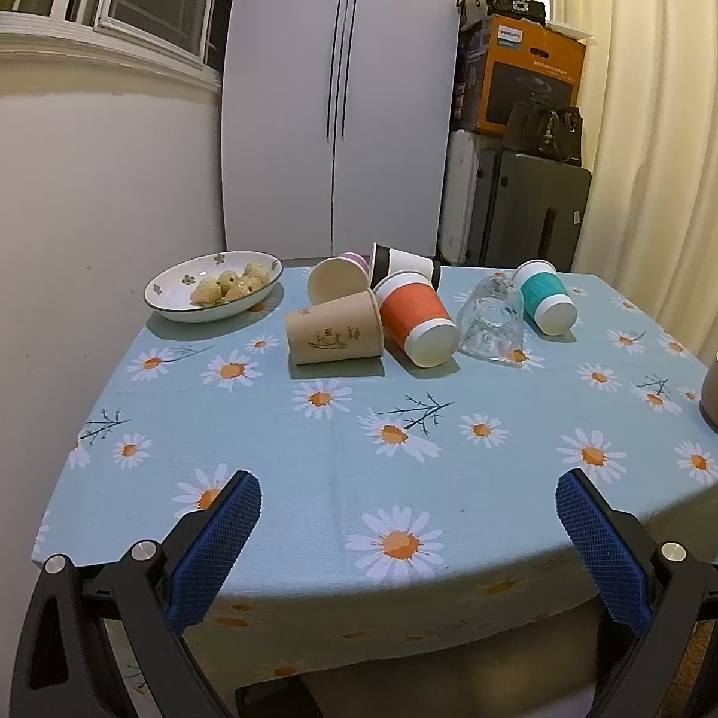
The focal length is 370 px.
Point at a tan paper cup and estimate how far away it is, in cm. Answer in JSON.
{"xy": [344, 329], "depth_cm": 33.8}
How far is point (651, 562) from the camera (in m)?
0.06
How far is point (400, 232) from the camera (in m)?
1.69
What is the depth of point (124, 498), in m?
0.21
